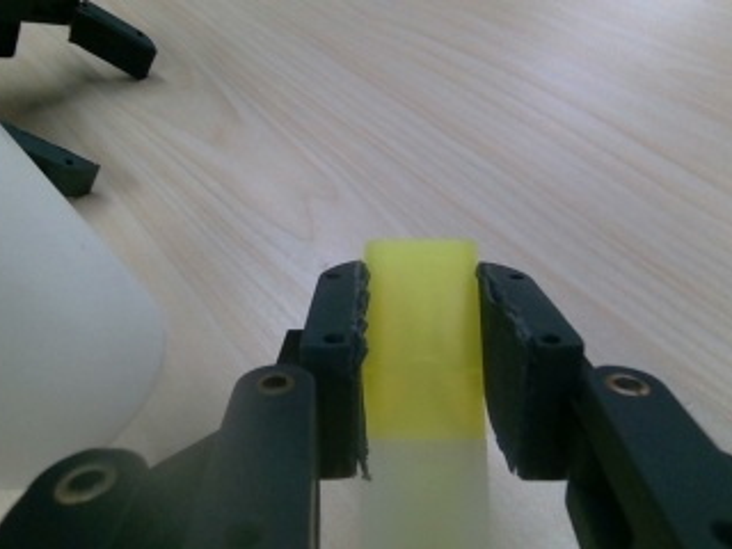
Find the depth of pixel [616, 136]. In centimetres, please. 21.5
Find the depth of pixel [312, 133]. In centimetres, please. 24.0
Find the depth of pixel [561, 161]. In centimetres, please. 21.0
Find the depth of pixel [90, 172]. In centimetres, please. 21.8
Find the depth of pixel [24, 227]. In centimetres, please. 11.8
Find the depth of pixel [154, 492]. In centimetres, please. 5.9
